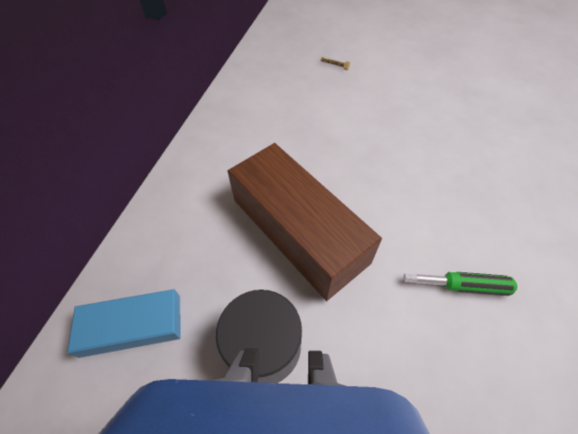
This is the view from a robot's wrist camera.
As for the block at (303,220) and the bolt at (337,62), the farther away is the bolt.
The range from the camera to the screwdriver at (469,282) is 27.6 centimetres.
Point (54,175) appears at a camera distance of 157.7 centimetres.
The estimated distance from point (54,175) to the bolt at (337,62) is 159.1 centimetres.
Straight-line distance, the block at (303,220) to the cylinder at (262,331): 9.0 centimetres.
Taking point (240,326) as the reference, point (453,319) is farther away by 4.3 centimetres.
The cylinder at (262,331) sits 23.0 centimetres from the camera.
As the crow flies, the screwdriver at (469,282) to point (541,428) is 10.3 centimetres.
